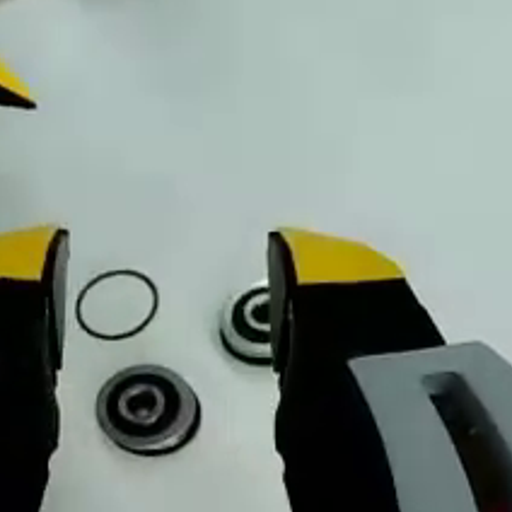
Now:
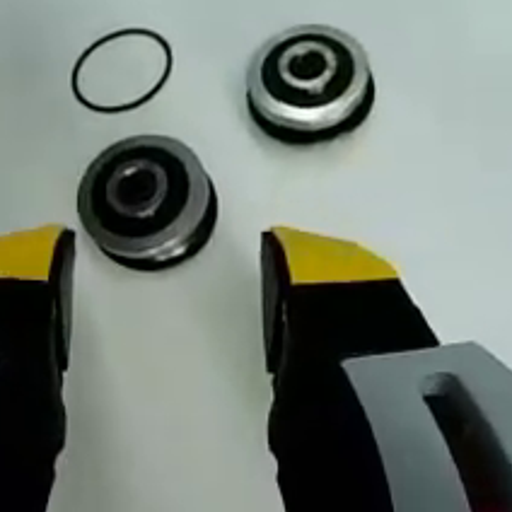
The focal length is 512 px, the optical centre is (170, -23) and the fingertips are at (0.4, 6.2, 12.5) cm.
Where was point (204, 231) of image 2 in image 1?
[193, 429]
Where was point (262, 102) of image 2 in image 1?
[233, 341]
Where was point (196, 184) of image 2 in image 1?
[185, 399]
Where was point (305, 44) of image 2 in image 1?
[264, 296]
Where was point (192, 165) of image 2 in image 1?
[181, 386]
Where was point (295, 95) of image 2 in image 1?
[259, 335]
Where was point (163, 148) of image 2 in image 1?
[158, 374]
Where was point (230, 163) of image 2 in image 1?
[211, 382]
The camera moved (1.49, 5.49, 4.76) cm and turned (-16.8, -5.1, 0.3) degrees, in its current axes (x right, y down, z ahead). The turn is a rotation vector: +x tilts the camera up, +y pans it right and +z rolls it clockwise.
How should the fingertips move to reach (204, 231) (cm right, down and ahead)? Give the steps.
Same point in image 1: (193, 429)
Lens distortion: too large to triangulate
Depth ≈ 14.0 cm
Right of the camera ≈ 1.0 cm
Down from the camera ≈ 7.6 cm
From the fingertips = (right, down, depth) - fingertips = (1.0, 7.6, 14.0) - (0.4, 6.2, 12.5) = (0.6, 1.4, 1.5) cm
If I closed now, would that point be between the fingertips? maybe
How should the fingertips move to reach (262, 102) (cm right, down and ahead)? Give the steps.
Same point in image 1: (233, 341)
Lens distortion: too large to triangulate
Depth ≈ 16.1 cm
Right of the camera ≈ 3.0 cm
Down from the camera ≈ 4.1 cm
From the fingertips = (right, down, depth) - fingertips = (3.0, 4.1, 16.1) - (0.4, 6.2, 12.5) = (2.6, -2.1, 3.6) cm
If I closed now, would that point be between the fingertips? no
